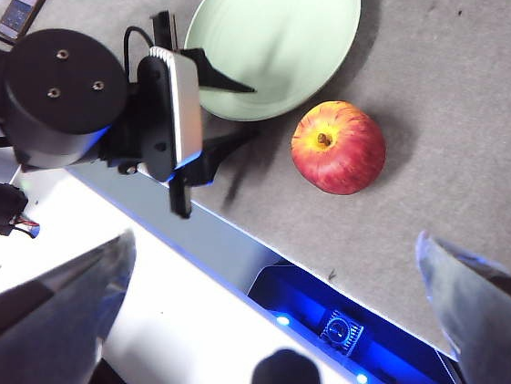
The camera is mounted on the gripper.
Q: If a torch held at the camera lights two identical objects, which ends up lit more strongly, the apple or the phone?
A: the apple
Q: If the image were flipped left-to-right, on which side of the apple would the phone be, right or left?
A: right
Q: Which way should a wrist camera swing, right or left, to re-center its view from the apple to the phone?
A: left
Q: Rotate this image 180 degrees: would the apple then appear higher than the phone?
A: yes
Q: If a grayscale depth render shows close things white and distant things black, which would be whiter, the phone or the apple?
A: the apple
